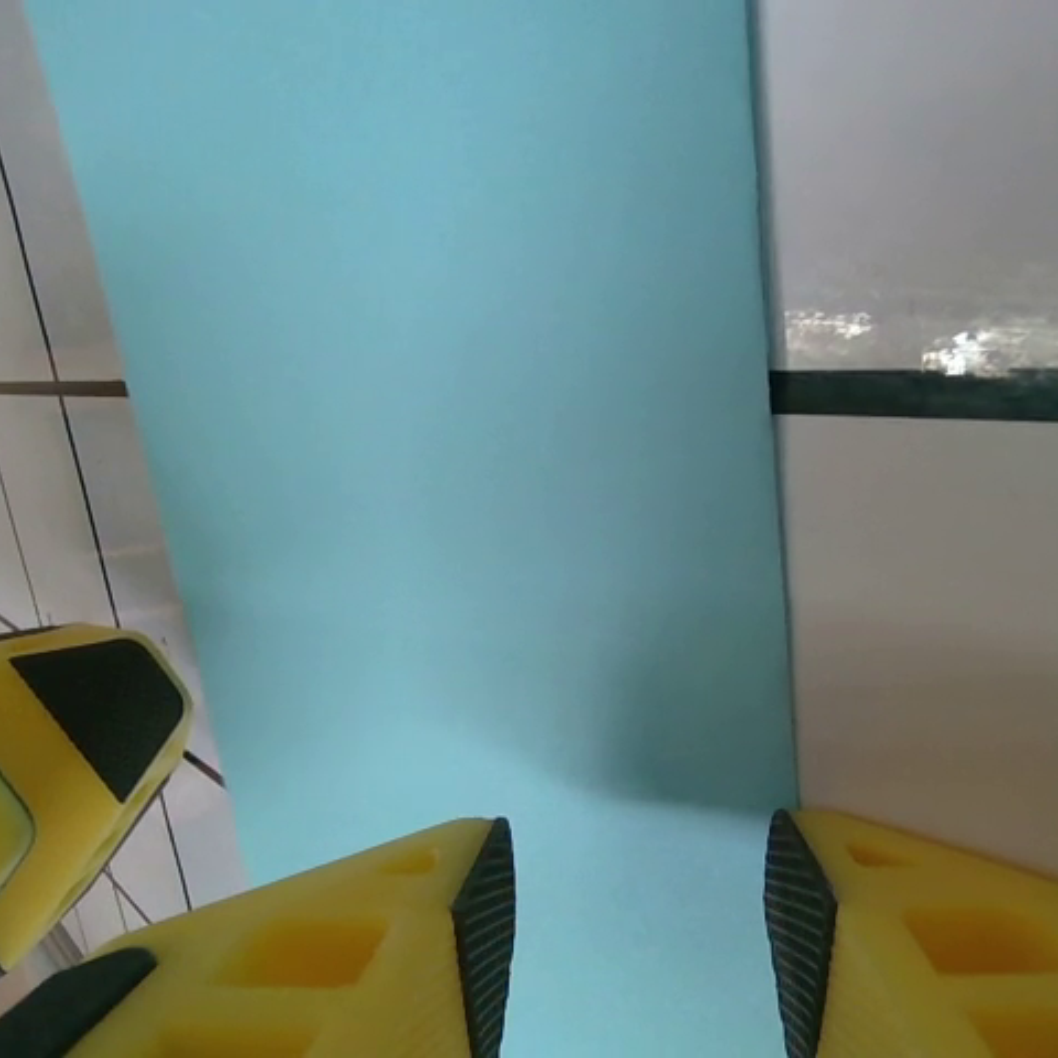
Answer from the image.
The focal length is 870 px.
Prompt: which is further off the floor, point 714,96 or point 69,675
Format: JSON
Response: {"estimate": "point 69,675"}

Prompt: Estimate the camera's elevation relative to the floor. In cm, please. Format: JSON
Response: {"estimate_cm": 6.9}

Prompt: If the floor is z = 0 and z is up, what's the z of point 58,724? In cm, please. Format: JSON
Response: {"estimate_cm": 4.2}

